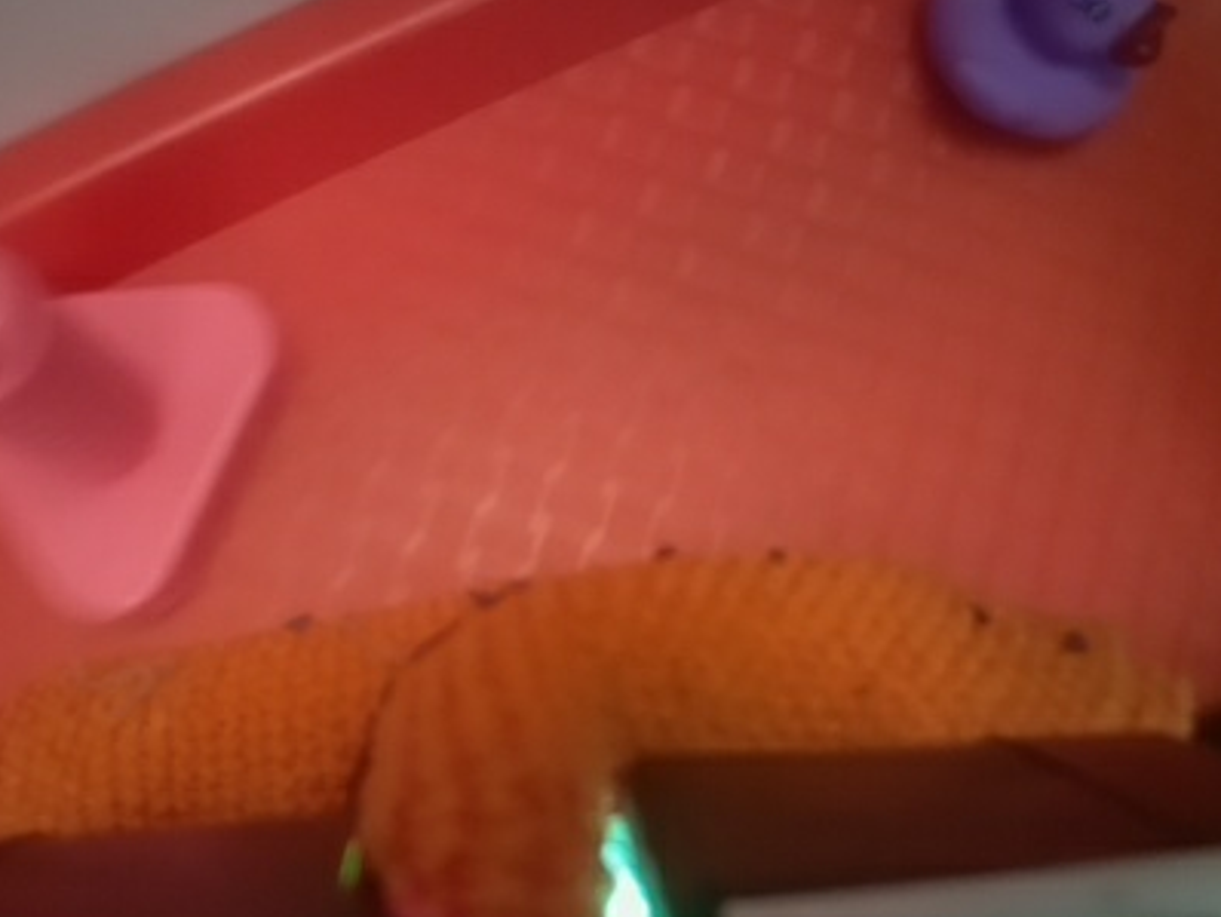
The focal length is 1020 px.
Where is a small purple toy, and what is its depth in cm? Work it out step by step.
Location: (1041, 23)
Endpoints: (928, 32), (1161, 32)
Apparent size = 1161 − 928 = 233 px
Physical size ≈ 3.2 cm
Depth = focal length × physical size / apparent size = 1020 × 3.2 / 233 = 14.0 cm
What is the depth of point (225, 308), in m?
0.141
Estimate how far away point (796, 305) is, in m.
0.153
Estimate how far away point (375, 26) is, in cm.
13.6
